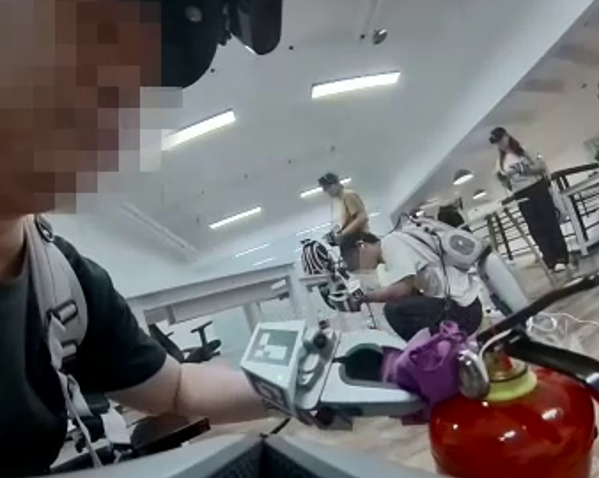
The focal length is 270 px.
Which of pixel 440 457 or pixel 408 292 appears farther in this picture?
pixel 408 292

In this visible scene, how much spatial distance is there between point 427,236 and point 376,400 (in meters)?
1.176

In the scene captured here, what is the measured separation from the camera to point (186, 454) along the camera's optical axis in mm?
69

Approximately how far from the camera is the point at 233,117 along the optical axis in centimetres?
311.0

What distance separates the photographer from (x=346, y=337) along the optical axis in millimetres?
306

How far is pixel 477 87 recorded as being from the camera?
351.5 centimetres

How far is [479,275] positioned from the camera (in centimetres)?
118.9

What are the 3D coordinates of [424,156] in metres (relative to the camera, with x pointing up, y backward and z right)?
(1.726, -5.379, 2.516)

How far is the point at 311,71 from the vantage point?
12.492 ft

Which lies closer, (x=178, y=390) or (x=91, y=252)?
(x=178, y=390)

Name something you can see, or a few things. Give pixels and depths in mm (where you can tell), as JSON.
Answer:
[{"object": "extinguisher", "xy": [520, 438]}, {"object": "cloth", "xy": [427, 358], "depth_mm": 192}]

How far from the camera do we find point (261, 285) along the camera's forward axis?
1.209 metres

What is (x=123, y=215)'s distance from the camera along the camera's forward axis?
3.847 meters

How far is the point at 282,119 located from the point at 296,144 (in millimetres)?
847

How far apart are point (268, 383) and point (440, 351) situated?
17.2cm

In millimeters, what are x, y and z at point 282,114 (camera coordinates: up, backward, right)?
(2110, -4508, -249)

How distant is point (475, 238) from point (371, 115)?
14.559 feet
